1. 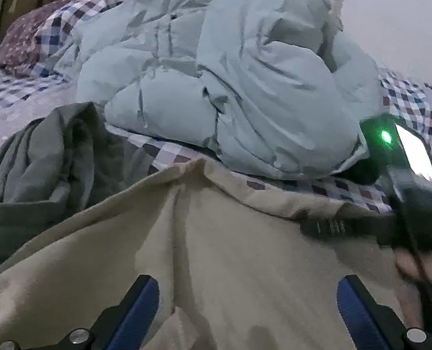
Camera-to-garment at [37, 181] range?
0.170 m.

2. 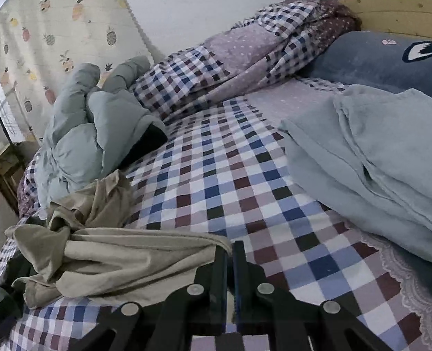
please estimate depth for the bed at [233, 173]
0.352 m.

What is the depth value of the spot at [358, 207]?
0.188 m.

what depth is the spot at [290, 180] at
0.300 m.

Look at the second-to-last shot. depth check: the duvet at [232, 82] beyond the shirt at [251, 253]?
Yes.

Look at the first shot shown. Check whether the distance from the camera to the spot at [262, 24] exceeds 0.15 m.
Yes.

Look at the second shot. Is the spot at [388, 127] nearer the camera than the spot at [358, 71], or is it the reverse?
The spot at [388, 127].

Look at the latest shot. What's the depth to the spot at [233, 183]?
0.334 m.

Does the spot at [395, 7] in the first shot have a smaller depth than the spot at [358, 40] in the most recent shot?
No.

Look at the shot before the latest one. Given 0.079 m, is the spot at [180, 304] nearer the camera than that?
No.

